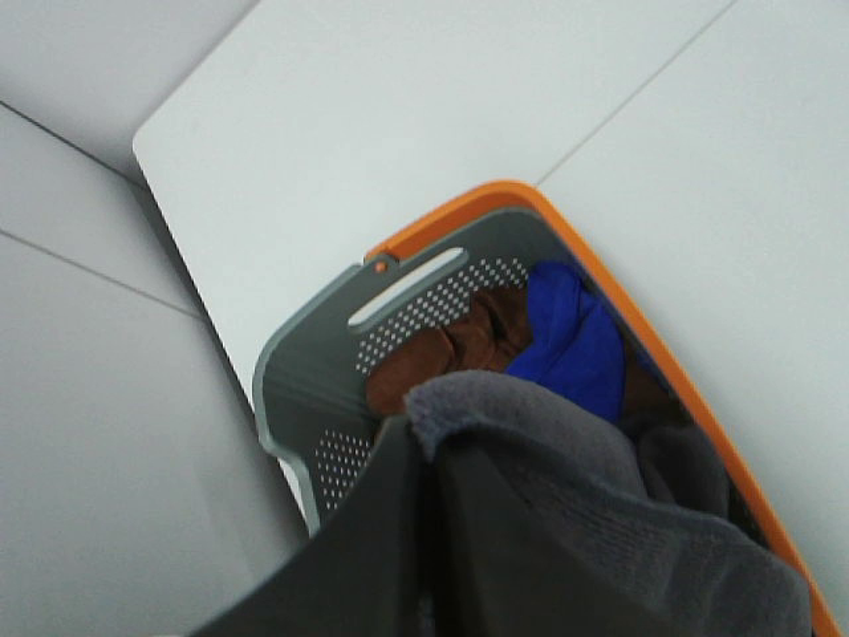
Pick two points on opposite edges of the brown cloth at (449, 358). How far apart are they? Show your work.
True size ≈ 16.2 cm
Edge pixels: (375, 410), (525, 306)
Size in pixels = √((525 - 375)² + (410 - 306)²) = 183 px
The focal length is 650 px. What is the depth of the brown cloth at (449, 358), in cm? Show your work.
Depth = focal length × true size / size in pixels = 650 × 16.2 / 183 = 57.5 cm
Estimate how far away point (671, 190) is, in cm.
60.0
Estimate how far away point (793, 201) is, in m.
0.55
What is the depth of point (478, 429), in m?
0.11
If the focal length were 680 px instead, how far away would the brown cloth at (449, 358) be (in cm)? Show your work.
Depth = focal length × true size / size in pixels = 680 × 16.2 / 183 = 60.2 cm
